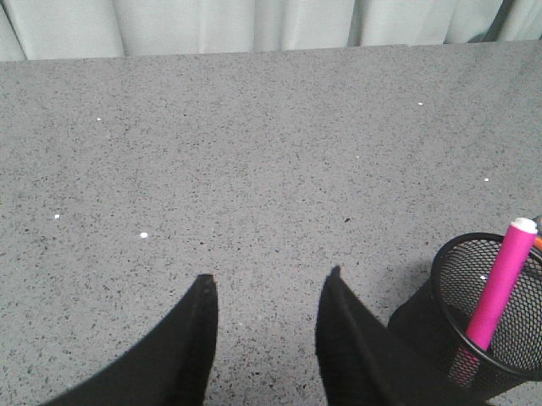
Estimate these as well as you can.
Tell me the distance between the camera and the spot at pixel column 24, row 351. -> About 28.0 centimeters.
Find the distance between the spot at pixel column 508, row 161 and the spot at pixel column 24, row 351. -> About 48.3 centimeters.
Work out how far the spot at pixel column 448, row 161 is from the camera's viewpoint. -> About 45.2 centimeters.
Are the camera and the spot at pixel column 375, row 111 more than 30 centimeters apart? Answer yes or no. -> Yes.
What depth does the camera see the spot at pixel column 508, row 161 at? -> About 46.4 centimeters.
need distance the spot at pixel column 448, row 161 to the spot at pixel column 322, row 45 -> About 23.3 centimeters.
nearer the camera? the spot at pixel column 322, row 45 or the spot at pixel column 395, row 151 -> The spot at pixel column 395, row 151.
